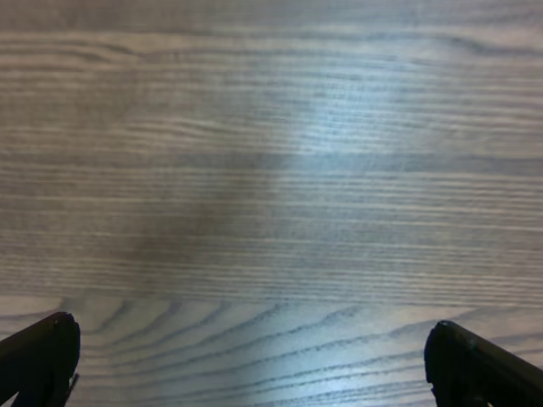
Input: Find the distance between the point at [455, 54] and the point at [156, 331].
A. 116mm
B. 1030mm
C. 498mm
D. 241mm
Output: D
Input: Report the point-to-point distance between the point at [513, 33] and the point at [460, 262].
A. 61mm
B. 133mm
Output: B
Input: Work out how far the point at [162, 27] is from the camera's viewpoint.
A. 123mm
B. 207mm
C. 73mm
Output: B
